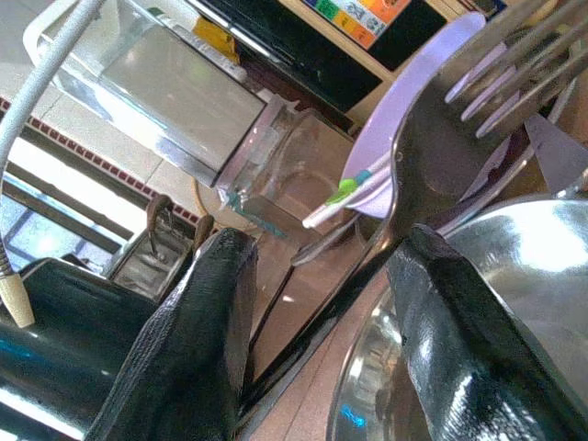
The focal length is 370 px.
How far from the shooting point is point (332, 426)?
18.8 centimetres

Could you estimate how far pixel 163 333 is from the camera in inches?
2.37

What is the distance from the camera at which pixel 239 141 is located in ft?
1.252

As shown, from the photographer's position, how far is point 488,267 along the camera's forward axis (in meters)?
0.168

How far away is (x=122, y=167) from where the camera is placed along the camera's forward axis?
0.825 m

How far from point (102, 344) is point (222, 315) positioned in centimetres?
35.8

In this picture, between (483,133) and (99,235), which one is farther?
(99,235)

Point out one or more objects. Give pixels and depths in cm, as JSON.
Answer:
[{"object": "fork", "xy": [442, 138], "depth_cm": 10.2}]

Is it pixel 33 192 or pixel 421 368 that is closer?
pixel 421 368

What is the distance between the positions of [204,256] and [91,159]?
862 millimetres

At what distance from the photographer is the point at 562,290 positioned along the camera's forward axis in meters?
0.139

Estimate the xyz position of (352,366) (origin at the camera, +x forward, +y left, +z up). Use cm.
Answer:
(20.5, -3.3, -8.5)

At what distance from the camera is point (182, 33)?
39.2 centimetres

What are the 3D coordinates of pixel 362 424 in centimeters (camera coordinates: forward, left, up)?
(18.7, -3.6, -10.8)

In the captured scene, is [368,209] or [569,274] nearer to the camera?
[569,274]

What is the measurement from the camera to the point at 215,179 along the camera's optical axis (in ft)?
1.327

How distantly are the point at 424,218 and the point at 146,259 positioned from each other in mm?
574

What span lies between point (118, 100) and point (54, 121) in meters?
0.544
